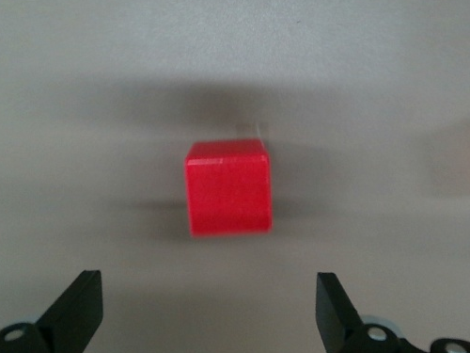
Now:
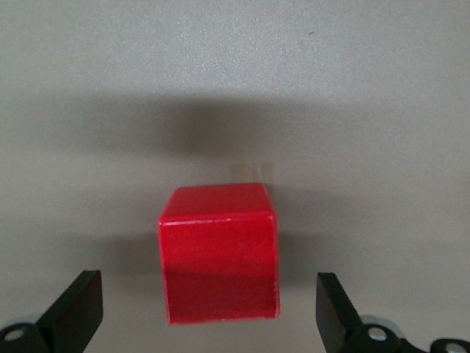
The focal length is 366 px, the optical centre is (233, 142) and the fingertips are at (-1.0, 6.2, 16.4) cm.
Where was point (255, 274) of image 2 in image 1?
[253, 200]
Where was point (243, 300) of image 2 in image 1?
[245, 218]
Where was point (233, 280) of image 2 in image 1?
[238, 204]
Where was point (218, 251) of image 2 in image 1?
[227, 183]
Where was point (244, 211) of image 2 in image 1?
[246, 155]
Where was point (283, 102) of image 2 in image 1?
[276, 76]
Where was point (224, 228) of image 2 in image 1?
[231, 167]
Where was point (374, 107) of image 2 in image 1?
[347, 80]
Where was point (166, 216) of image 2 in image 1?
[189, 158]
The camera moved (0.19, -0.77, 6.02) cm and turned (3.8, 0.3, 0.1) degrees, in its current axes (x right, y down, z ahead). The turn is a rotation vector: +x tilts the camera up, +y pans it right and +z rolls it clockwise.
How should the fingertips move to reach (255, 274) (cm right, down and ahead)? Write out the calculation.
Same point in image 1: (253, 200)
Lens distortion: small
Corrected for the turn = (253, 200) rotated by (-3.8, -0.3, -0.1) degrees = (251, 225)
Disparity in y = 225 - 274 = -49 px
Pixels from centre = 225 - 142 = 83 px
Depth = (focal length * move down - pixels from centre * move ahead) / disparity = (366 * (-0.77) - 83 * 6.02) / (-49) = (-281.82 - 499.66) / (-49) = -781.48 / (-49) = 15.9 cm
Right of the camera = (x - centre x) * depth / focal length = (255 - 233) * 15.9 / 366 = 1.0 cm
Down from the camera = (y - centre y) * depth / focal length = (274 - 142) * 15.9 / 366 = 5.7 cm
Offset = (right, down, depth) - fingertips = (1.0, 5.7, 15.9) - (-1.0, 6.2, 16.4) = (2.0, -0.5, -0.5) cm
If I closed now, would that point be between the fingertips? maybe
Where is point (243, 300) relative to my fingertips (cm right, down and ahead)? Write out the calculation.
Same point in image 1: (245, 218)
Lens distortion: small
Corrected for the turn = (245, 218) rotated by (-3.8, -0.3, -0.1) degrees = (243, 244)
Disparity in y = 244 - 300 = -56 px
Pixels from centre = 244 - 142 = 102 px
Depth = (focal length * move down - pixels from centre * move ahead) / disparity = (366 * (-0.77) - 102 * 6.02) / (-56) = (-281.82 - 614.04) / (-56) = -895.86 / (-56) = 16.0 cm
Right of the camera = (x - centre x) * depth / focal length = (243 - 233) * 16.0 / 366 = 0.4 cm
Down from the camera = (y - centre y) * depth / focal length = (300 - 142) * 16.0 / 366 = 6.9 cm
Offset = (right, down, depth) - fingertips = (0.4, 6.9, 16.0) - (-1.0, 6.2, 16.4) = (1.4, 0.7, -0.4) cm
If I closed now, would that point be between the fingertips? yes
